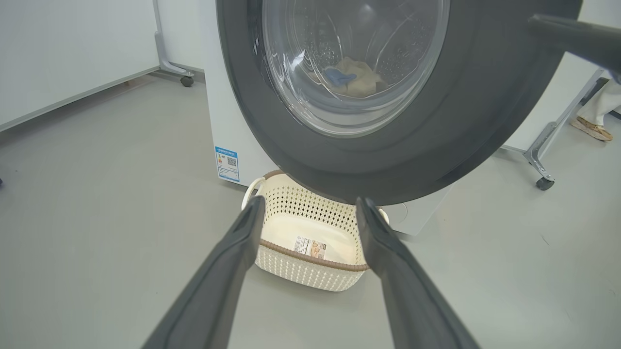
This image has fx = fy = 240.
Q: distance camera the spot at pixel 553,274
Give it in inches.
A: 24.1 inches
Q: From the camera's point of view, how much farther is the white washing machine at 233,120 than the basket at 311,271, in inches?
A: 4.7 inches
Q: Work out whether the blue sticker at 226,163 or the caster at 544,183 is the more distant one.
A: The caster
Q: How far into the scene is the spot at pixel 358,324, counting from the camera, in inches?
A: 17.8 inches
